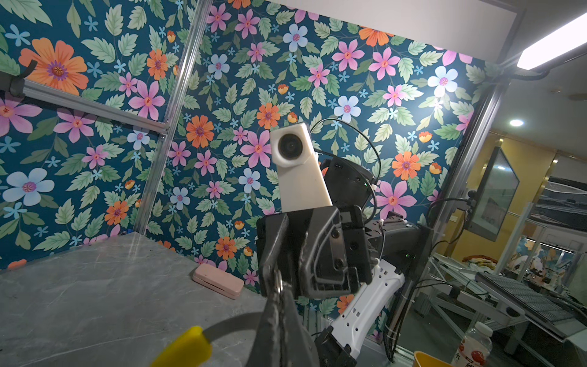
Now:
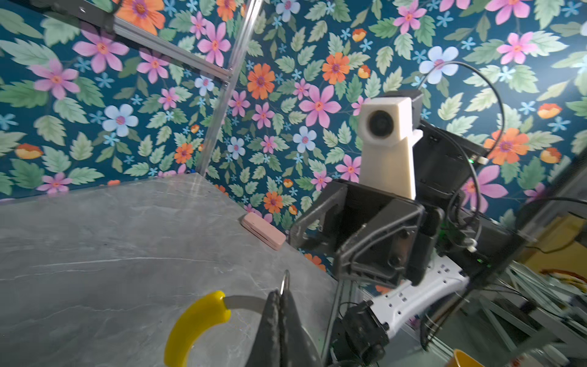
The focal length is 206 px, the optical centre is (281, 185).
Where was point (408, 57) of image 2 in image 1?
[324, 104]
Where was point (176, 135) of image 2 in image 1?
[106, 194]
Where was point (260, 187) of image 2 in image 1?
[210, 235]
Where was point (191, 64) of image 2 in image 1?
[121, 120]
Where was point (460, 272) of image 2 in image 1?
[395, 270]
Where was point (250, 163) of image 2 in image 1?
[197, 212]
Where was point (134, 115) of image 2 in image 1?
[49, 179]
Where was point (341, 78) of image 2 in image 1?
[274, 123]
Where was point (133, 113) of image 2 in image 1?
[47, 177]
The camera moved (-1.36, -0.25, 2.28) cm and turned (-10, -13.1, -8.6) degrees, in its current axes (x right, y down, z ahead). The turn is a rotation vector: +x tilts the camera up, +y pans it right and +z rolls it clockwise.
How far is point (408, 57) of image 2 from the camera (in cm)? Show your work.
In image 1: (324, 104)
Lens distortion: small, but non-square pixels can throw off triangulation
Depth by eye ≈ 58.4 cm
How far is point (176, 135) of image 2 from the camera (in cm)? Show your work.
In image 1: (106, 194)
Lens distortion: small
Without the rotation = (106, 194) rotated by (10, 13.1, 8.6) degrees = (176, 139)
Disparity in y = 139 - 135 = 4 px, too small to triangulate
Depth by eye ≈ 75.9 cm
